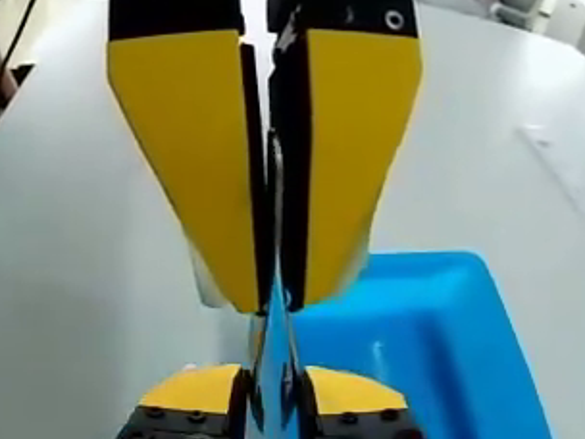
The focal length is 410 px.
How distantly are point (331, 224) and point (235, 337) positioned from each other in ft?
0.558

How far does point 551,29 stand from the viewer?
250.4cm

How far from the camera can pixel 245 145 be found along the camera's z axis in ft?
0.194

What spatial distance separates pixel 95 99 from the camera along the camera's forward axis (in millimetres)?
347

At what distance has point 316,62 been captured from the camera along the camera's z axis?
5.9 cm

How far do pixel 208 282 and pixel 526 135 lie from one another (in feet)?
1.596

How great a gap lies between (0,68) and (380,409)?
974mm

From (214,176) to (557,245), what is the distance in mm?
356

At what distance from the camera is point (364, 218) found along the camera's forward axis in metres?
0.067

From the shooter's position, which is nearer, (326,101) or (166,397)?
(326,101)

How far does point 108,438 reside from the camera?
166 mm

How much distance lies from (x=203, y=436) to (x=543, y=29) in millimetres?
3619

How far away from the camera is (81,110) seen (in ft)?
1.089

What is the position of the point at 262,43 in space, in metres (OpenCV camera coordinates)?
(-0.036, -0.218, 0.470)

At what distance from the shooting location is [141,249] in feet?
0.809

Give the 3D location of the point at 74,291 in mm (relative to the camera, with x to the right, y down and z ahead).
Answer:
(-130, 46, 217)

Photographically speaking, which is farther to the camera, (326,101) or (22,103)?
(22,103)

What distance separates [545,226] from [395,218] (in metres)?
0.159

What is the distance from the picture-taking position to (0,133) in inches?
11.60

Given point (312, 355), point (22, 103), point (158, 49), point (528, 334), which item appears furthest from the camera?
point (22, 103)

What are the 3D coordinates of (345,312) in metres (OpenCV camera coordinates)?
(0.030, 0.054, 0.229)

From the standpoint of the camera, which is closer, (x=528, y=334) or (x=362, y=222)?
(x=362, y=222)

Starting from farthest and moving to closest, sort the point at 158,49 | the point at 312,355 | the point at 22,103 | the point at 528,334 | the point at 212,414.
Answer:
the point at 22,103
the point at 528,334
the point at 312,355
the point at 212,414
the point at 158,49
